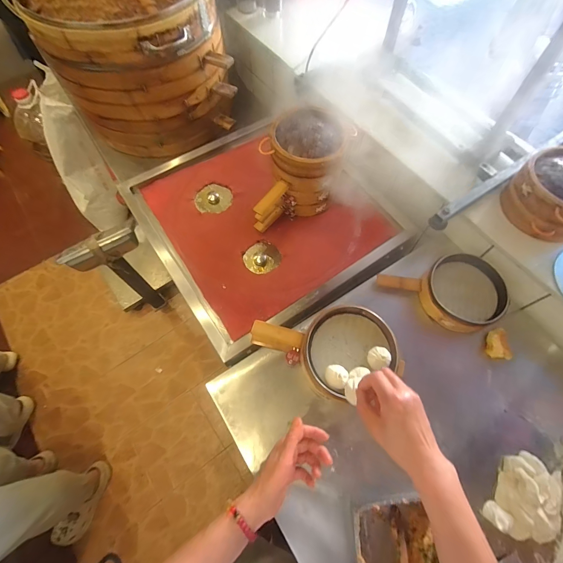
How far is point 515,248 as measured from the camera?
70.3 cm

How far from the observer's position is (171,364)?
57.19 inches

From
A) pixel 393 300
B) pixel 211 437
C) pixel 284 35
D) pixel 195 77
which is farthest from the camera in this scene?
pixel 211 437

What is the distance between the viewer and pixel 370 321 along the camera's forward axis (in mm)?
596

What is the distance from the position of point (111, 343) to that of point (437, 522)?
1.533 metres

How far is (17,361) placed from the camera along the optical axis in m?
1.413

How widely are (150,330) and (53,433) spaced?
21.43 inches

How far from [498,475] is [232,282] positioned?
2.227 feet

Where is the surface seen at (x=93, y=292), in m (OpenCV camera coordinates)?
(-0.966, 0.060, 1.599)

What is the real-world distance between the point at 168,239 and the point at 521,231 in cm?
87.3

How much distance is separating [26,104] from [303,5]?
1.378 meters

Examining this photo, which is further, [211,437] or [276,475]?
[211,437]

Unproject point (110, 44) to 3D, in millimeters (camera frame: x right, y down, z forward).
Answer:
(-421, -584, 768)

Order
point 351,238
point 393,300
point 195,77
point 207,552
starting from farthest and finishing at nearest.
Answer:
point 195,77 > point 351,238 > point 393,300 > point 207,552

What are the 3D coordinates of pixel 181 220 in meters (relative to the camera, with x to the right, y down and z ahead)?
(-0.280, -0.170, 0.868)

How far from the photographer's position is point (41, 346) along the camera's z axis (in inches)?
57.59

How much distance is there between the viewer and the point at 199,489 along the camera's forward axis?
1.225 m

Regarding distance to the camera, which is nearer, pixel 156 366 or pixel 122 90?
pixel 122 90

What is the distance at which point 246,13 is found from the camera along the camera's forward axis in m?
1.065

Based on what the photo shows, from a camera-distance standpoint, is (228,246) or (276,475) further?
(228,246)

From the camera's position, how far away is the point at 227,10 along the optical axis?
105.5 cm

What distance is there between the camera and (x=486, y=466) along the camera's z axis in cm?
57.7

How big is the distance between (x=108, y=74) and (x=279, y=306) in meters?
0.773
